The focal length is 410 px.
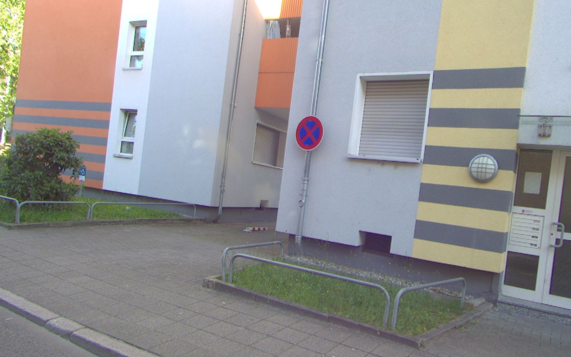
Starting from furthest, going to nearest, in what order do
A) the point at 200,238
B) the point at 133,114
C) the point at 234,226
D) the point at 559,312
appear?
1. the point at 133,114
2. the point at 234,226
3. the point at 200,238
4. the point at 559,312

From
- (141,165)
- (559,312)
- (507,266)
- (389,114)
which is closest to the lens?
(559,312)

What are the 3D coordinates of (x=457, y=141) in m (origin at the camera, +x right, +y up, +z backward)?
(2.56, 0.53, -5.96)

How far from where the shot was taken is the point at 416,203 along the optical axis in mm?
6182

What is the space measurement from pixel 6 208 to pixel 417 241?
8810 mm

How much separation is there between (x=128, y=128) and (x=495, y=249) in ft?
40.6

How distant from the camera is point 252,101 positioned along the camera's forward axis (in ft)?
43.8

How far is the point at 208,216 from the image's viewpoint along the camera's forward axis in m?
12.3

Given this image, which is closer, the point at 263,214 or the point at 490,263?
the point at 490,263

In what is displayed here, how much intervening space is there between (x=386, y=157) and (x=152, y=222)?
653 centimetres

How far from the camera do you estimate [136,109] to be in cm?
1367

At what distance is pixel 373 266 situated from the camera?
663 centimetres

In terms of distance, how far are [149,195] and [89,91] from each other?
454 cm

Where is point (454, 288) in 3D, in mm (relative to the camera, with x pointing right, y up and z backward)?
(2494, -1565, -5827)

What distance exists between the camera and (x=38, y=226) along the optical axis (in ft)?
28.1

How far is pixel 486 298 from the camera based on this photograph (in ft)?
18.5

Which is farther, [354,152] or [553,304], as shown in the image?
[354,152]

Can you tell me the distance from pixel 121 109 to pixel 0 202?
4966mm

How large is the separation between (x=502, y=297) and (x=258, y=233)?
22.9ft

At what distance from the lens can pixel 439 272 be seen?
6056 mm

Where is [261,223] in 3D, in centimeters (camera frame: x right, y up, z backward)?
(-81, -151, -1439)

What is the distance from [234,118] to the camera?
41.3 ft

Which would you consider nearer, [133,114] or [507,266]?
[507,266]
